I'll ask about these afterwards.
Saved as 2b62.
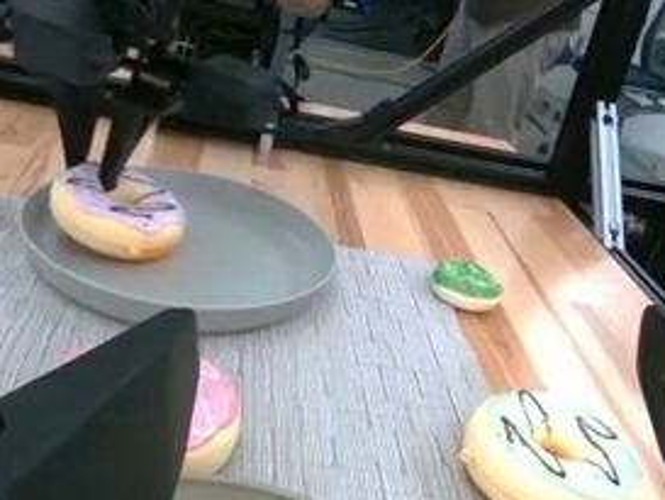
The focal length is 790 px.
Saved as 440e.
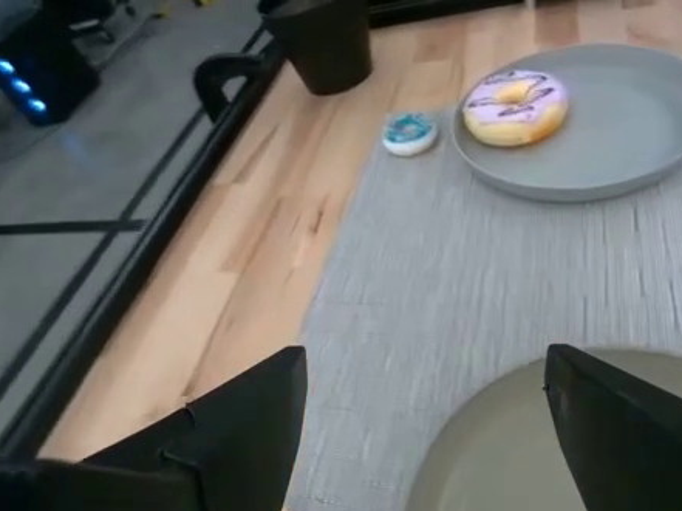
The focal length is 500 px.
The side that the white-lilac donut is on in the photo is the right.
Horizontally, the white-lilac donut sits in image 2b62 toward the left.
